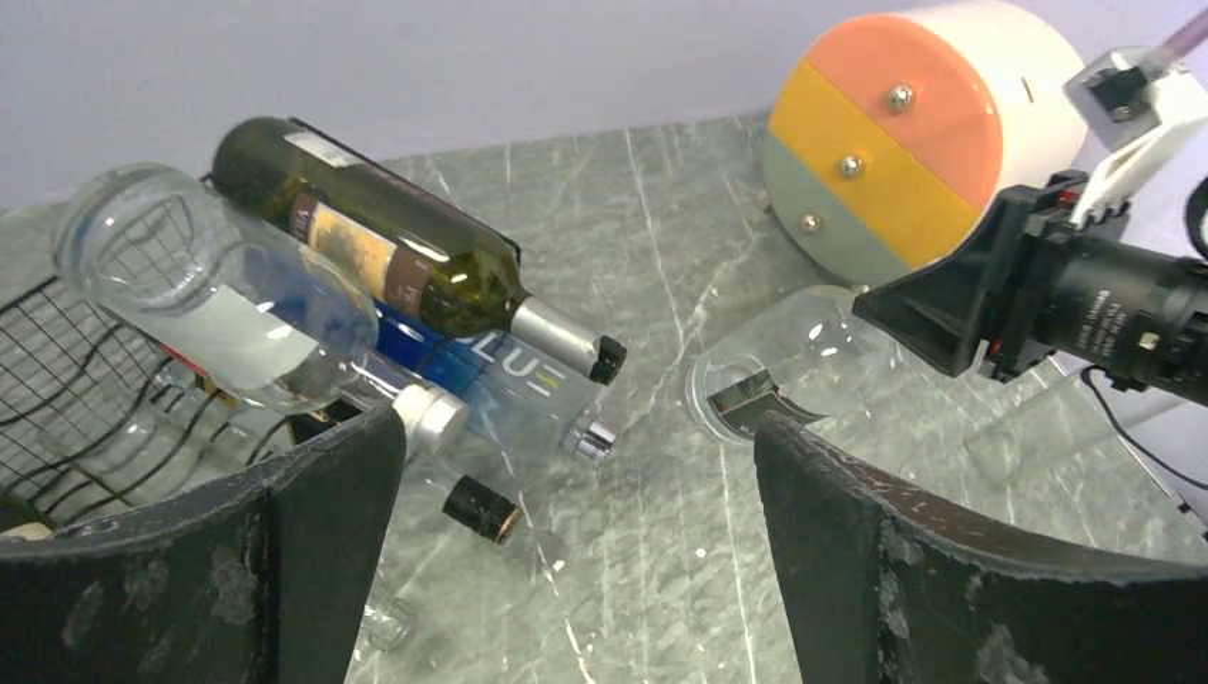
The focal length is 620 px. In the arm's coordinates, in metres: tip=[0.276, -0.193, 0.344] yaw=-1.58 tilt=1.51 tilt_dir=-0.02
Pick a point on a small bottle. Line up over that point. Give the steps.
Small bottle: at (174, 260)
Going straight down, the gripper lands at: (486, 651)
Gap right in the picture ~ -0.205 m
Gap up in the picture ~ 0.163 m
Picture right, in the arm's axes = (cos(yaw), sin(yaw)) = (cos(-1.58), sin(-1.58)) = (-0.009, -1.000)
Picture up, in the arm's axes = (-sin(yaw), cos(yaw)) = (1.000, -0.009)
Move = gap right * picture right + gap up * picture up = -0.205 * (-0.009, -1.000) + 0.163 * (1.000, -0.009) = (0.165, 0.204) m
New position = tip + move = (0.276, -0.193) + (0.165, 0.204) = (0.441, 0.011) m
Length of the move = sqrt(0.165**2 + 0.204**2) = 0.262 m
Already lined up (within 0.02 m)? 0.262 >= 0.02, so no
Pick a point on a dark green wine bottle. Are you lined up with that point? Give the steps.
Dark green wine bottle: at (433, 264)
Going straight down, the gripper lands at: (486, 651)
Gap right in the picture ~ -0.064 m
Gap up in the picture ~ 0.180 m
Picture right, in the arm's axes = (cos(yaw), sin(yaw)) = (cos(-1.58), sin(-1.58)) = (-0.009, -1.000)
Picture up, in the arm's axes = (-sin(yaw), cos(yaw)) = (1.000, -0.009)
Move = gap right * picture right + gap up * picture up = -0.064 * (-0.009, -1.000) + 0.180 * (1.000, -0.009) = (0.181, 0.062) m
New position = tip + move = (0.276, -0.193) + (0.181, 0.062) = (0.457, -0.131) m
Length of the move = sqrt(0.181**2 + 0.062**2) = 0.191 m
Lined up (within 0.02 m)? 0.191 >= 0.02, so no
